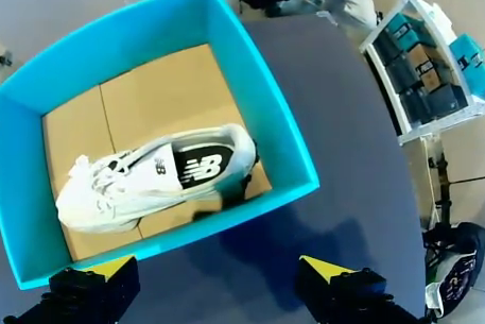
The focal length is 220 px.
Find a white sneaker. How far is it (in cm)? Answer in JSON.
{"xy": [120, 188], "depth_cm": 23.6}
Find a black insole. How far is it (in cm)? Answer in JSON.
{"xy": [202, 164], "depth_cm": 28.5}
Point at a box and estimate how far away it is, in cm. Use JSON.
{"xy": [167, 23], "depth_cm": 27.3}
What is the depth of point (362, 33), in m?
1.23
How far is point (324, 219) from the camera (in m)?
0.33
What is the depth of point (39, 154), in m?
0.30
